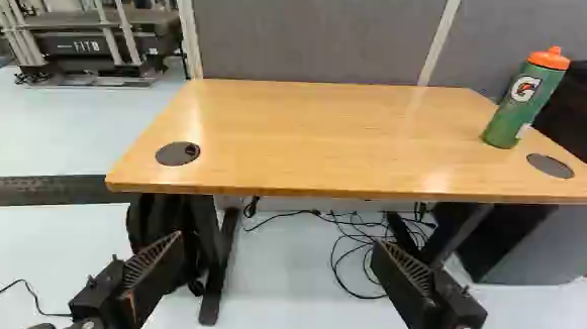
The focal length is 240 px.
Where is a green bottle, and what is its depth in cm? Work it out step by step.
Position in the image: (523, 106)
Endpoints: (509, 87), (541, 107)
Apparent span = √((541 − 509)² + (107 − 87)²) = 38 px
True span ≈ 7.6 cm
Distance from the camera = focal length × true span ÷ apparent span = 240 × 7.6 ÷ 38 = 48.0 cm
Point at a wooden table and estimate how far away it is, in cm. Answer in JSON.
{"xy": [328, 137], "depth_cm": 58.6}
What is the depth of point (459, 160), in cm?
52.5
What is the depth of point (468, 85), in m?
0.911
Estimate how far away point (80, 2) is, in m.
5.247
